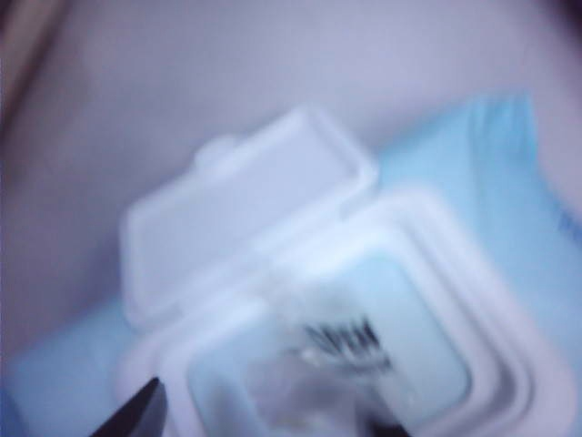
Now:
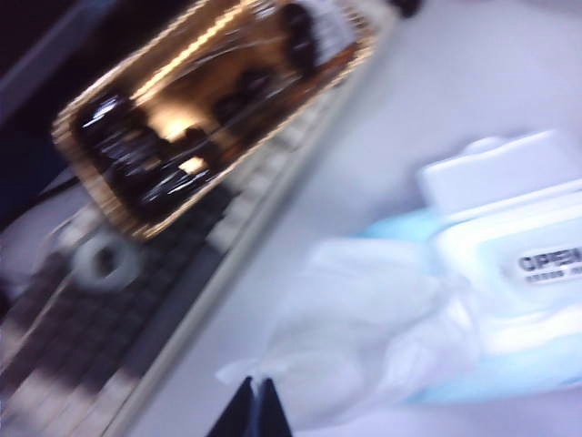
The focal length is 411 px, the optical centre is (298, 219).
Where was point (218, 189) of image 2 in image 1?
out of view
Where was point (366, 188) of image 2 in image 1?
[57, 262]
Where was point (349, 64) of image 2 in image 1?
out of view
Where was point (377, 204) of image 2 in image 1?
[80, 287]
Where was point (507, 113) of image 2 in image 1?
[255, 101]
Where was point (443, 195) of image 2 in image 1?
[137, 266]
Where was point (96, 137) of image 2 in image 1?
out of view
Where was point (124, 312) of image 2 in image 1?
out of view
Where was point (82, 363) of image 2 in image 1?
out of view
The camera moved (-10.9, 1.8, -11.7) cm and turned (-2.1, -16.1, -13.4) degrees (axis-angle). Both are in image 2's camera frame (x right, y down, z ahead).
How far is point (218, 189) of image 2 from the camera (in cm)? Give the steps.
In image 1: out of view, so can't triangulate
Depth: about 32.3 cm
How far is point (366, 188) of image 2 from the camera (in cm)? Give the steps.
In image 1: (57, 262)
Lens distortion: small
With the camera's turn undone = (57, 262) rotated by (2.1, 16.1, 13.4) degrees = (191, 205)
Parallax in x = 191 - 366 = -175 px
Pixels from centre = 191 - 298 = -107 px
Depth = (focal length * move right - pixels from centre * move ahead) / parallax = (411 * (-10.9) - (-107) * (-11.7)) / (-175) = (-4479.9 - 1251.9) / (-175) = -5731.8 / (-175) = 32.8 cm
